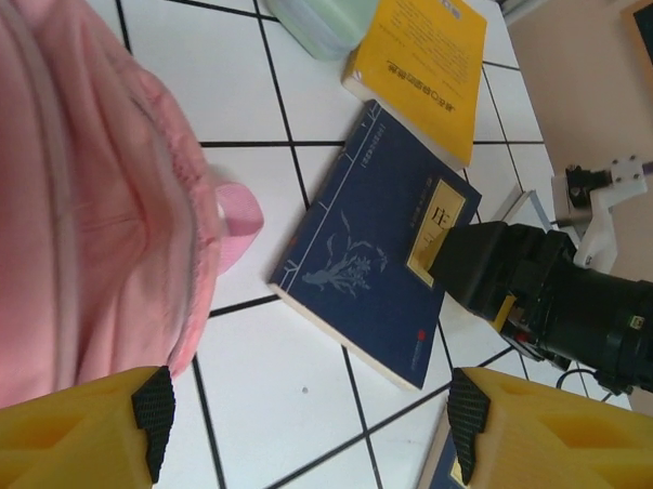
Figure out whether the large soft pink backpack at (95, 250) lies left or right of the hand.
left
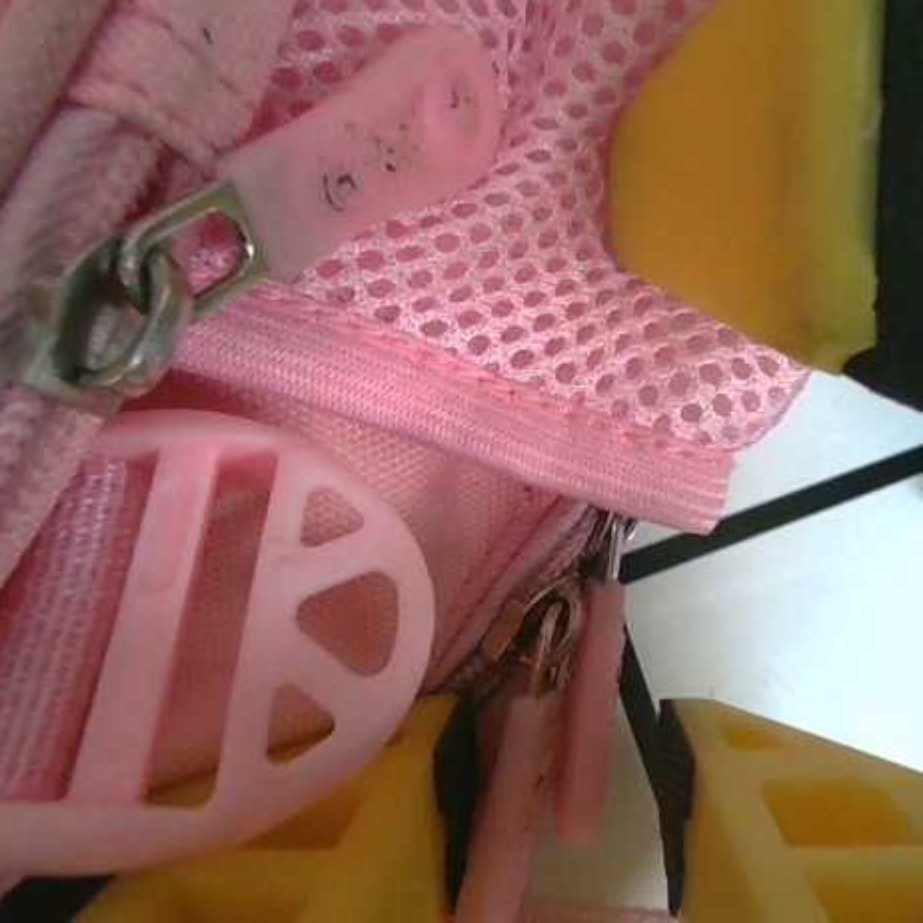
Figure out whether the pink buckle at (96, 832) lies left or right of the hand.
left
